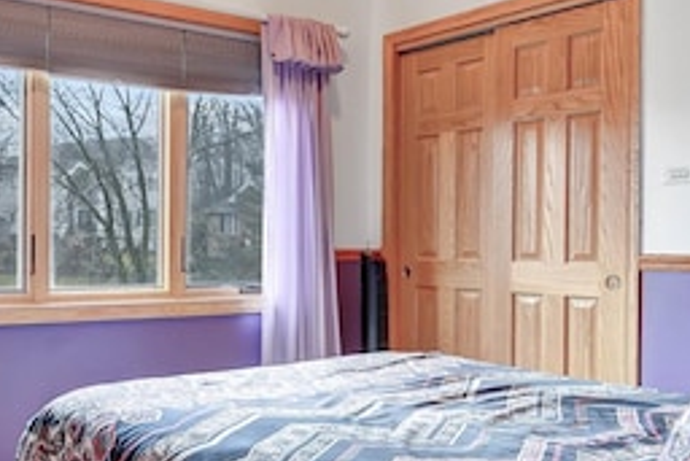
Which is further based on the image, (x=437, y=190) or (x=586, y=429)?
(x=437, y=190)

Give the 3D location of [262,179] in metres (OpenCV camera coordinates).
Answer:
(-0.42, -0.25, 3.99)

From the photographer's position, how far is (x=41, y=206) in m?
3.26

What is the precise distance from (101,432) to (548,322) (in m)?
2.50

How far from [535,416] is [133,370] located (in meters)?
2.01

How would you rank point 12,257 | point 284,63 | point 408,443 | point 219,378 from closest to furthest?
point 408,443
point 219,378
point 12,257
point 284,63

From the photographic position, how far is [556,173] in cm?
385

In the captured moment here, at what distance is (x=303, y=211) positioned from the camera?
13.1 feet

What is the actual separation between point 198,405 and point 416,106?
110 inches

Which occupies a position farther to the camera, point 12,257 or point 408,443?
point 12,257

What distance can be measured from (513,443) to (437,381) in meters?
0.64

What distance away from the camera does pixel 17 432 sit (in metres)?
3.14

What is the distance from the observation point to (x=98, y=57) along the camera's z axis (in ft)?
11.0

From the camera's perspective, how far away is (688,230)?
348 cm

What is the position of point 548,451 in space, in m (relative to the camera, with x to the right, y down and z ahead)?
(0.37, 0.43, 1.72)

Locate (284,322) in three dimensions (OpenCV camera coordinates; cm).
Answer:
(-31, 44, 393)

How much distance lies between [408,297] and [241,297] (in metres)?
0.95

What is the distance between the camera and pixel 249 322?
13.0 ft

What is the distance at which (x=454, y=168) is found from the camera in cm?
425

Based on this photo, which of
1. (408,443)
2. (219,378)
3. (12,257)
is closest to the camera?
(408,443)

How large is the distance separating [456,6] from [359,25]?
52cm

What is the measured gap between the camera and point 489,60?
161 inches

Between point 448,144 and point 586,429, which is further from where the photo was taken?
point 448,144
